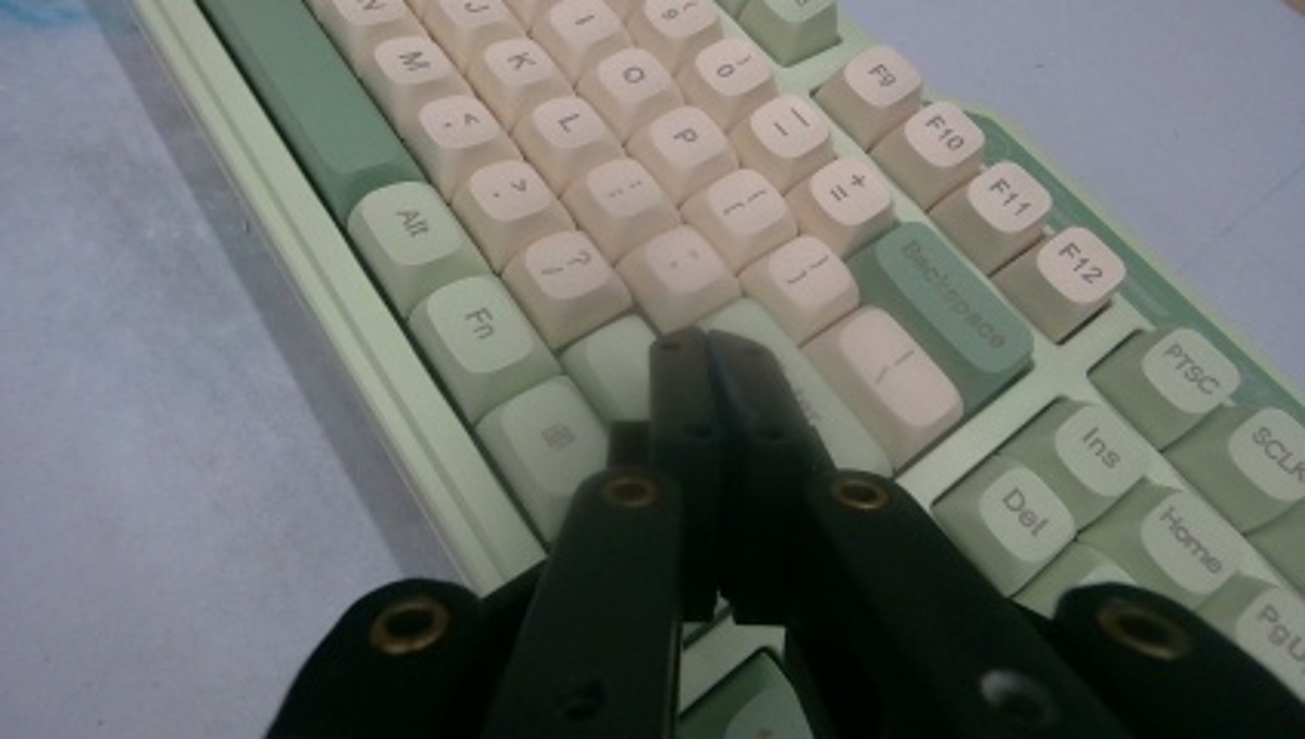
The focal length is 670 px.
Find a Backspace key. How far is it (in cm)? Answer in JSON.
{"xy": [946, 290], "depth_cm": 12.4}
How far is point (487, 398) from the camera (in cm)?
10.6
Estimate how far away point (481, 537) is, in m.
0.103
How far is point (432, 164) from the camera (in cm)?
12.6
